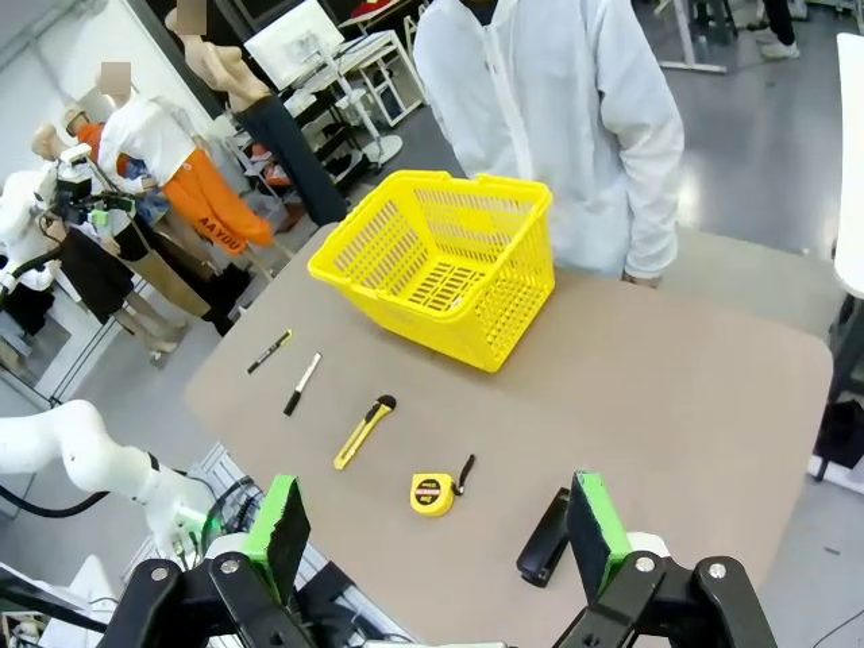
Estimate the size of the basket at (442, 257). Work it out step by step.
True size ≈ 29.7 cm
Edge pixels: (394, 331), (496, 178)
Apparent size = √((496 - 394)² + (331 - 178)²) = 184 px
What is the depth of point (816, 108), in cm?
196.6
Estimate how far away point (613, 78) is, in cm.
62.9
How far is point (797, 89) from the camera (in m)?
2.118
